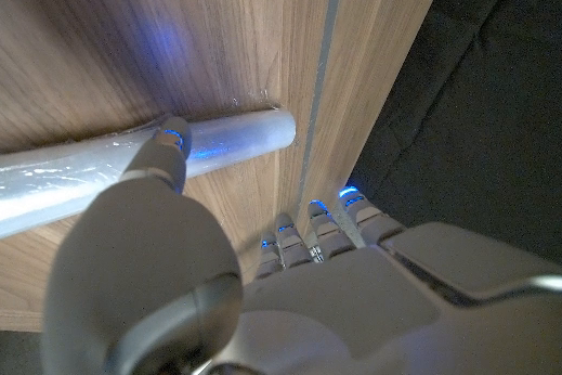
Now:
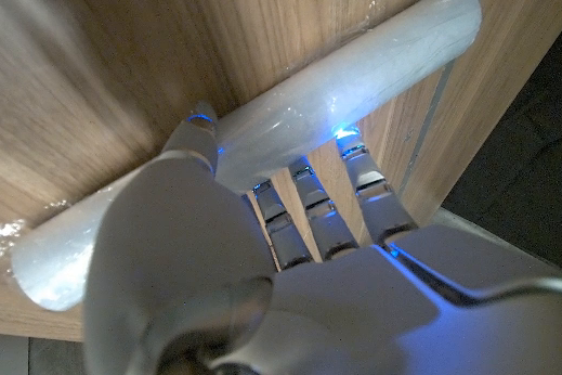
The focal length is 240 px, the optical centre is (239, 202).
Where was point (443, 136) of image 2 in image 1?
[327, 141]
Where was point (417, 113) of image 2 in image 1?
[300, 125]
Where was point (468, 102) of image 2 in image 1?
[341, 117]
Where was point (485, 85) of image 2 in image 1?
[352, 105]
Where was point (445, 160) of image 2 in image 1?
[335, 159]
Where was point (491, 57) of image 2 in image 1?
[350, 87]
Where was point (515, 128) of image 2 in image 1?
[385, 135]
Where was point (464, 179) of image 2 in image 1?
[357, 173]
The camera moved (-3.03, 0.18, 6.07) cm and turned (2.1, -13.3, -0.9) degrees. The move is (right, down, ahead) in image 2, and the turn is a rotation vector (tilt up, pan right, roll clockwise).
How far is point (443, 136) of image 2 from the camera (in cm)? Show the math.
Match in image 1: (327, 141)
Lens distortion: small
Corrected for the turn = (327, 141) rotated by (-2.1, 13.3, 0.9) degrees = (397, 145)
Shift in x = 397 - 443 = -46 px
Pixels from centre = 397 - 239 = 158 px
Depth = (focal length * move right - pixels from centre * move ahead) / shift = (240 * (-3.03) - 158 * 6.07) / (-46) = (-727.2 - 959.06) / (-46) = -1686.26 / (-46) = 36.7 cm
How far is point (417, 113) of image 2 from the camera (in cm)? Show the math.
Match in image 1: (300, 125)
Lens distortion: small, but non-square pixels can throw off triangulation
Depth by eye: about 28.6 cm
